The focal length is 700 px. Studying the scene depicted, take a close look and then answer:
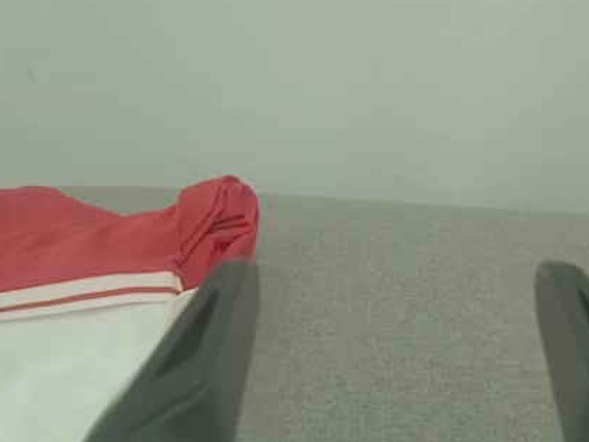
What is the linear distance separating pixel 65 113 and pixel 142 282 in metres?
0.403

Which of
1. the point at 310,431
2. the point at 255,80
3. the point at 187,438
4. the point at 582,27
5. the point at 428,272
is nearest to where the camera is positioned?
the point at 187,438

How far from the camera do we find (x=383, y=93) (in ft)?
1.980

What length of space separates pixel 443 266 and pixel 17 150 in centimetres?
46.8

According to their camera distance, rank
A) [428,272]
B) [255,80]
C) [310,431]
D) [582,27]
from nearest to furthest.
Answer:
1. [310,431]
2. [428,272]
3. [582,27]
4. [255,80]

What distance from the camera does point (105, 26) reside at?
61.4cm

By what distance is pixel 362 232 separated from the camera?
0.416m

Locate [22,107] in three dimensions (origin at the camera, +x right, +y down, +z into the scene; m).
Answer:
(-0.247, -0.104, 0.661)

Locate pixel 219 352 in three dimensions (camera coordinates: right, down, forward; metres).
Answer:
(-0.009, 0.016, 0.088)

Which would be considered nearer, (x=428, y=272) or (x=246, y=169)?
(x=428, y=272)

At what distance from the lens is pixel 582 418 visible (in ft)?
0.266

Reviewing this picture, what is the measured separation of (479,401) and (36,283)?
0.185m

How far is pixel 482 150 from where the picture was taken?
2.019ft

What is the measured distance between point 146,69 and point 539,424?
477mm

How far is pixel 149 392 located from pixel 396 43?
538 millimetres

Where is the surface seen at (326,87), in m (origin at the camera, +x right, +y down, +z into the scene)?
(0.028, -0.117, 0.609)

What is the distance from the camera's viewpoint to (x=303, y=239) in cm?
41.1

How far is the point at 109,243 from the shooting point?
31.8 centimetres

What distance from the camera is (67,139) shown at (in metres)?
0.669

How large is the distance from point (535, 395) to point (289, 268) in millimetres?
149

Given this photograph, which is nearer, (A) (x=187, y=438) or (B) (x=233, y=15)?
(A) (x=187, y=438)

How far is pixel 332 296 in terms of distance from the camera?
1.139 ft
